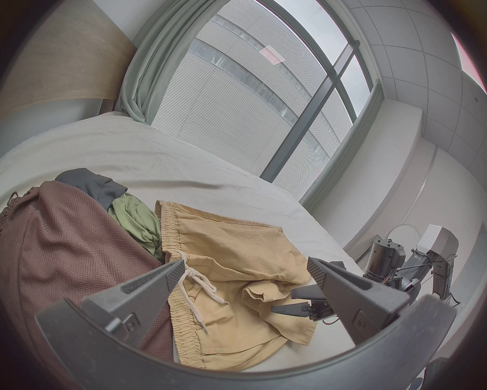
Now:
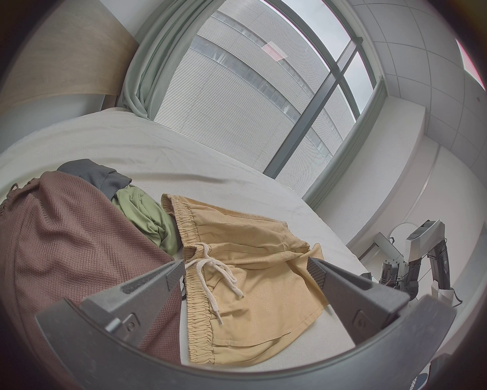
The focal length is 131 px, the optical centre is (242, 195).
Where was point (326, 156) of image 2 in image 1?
[324, 159]
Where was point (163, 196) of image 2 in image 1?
[157, 202]
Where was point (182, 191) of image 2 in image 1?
[177, 198]
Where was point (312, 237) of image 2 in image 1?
[308, 241]
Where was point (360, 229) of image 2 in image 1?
[358, 231]
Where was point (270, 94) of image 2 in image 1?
[268, 98]
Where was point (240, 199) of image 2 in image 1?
[235, 205]
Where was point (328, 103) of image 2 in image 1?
[325, 106]
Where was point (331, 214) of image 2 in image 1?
[328, 216]
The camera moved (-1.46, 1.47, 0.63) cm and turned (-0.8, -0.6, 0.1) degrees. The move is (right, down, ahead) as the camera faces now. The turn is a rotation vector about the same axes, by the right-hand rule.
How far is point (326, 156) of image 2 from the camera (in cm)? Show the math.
In image 1: (324, 159)
Lens distortion: too large to triangulate
Depth by eye ≈ 163.2 cm
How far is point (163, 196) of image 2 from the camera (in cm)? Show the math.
In image 1: (157, 202)
Lens distortion: too large to triangulate
Depth by eye ≈ 24.6 cm
